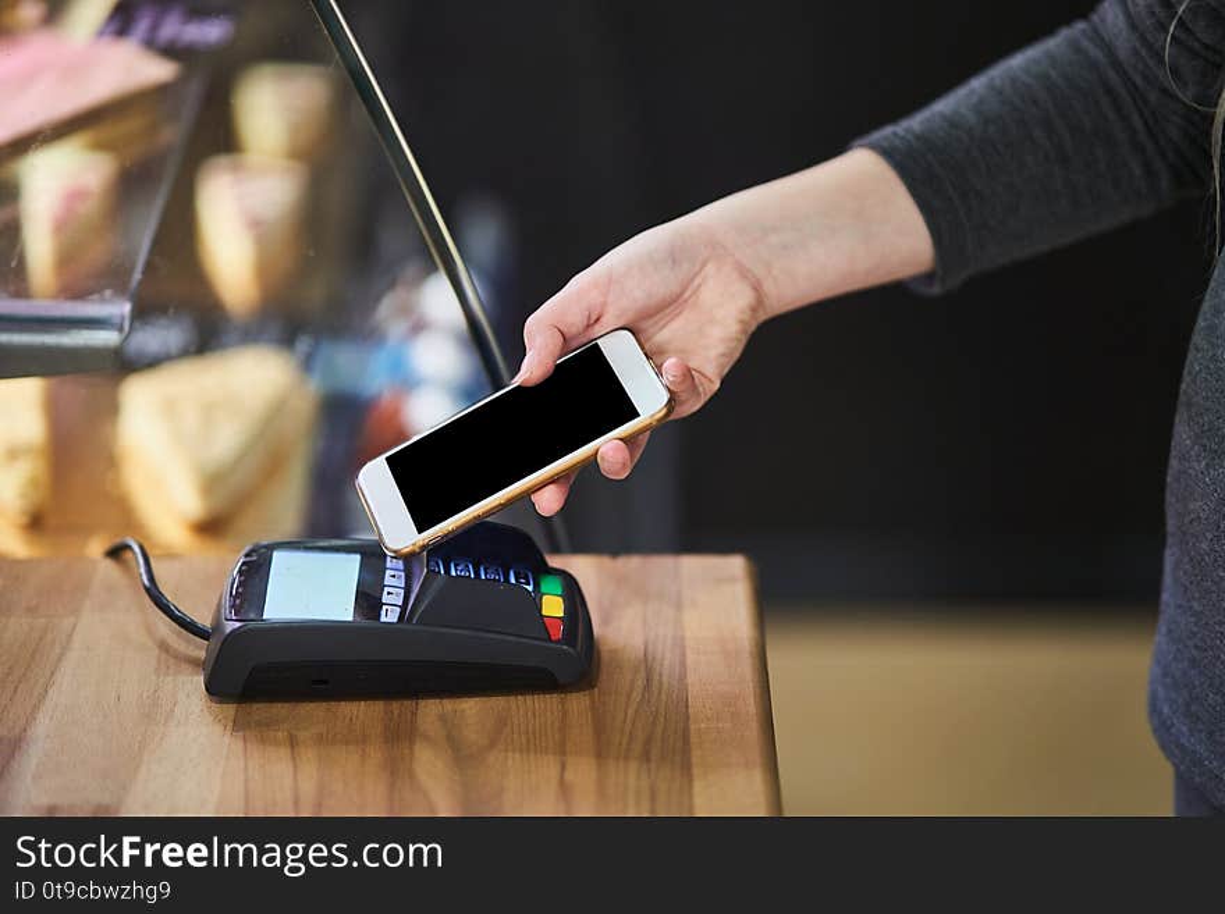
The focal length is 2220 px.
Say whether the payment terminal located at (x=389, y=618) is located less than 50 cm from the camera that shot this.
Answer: Nope.
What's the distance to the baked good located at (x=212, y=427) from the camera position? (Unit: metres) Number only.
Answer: 1.271
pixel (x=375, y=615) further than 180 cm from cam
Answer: Nope.
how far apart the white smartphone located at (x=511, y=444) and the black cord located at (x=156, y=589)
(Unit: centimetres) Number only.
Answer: 17.7
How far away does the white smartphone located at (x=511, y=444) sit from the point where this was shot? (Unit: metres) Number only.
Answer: 0.971
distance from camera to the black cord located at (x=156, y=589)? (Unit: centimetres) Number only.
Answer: 100.1
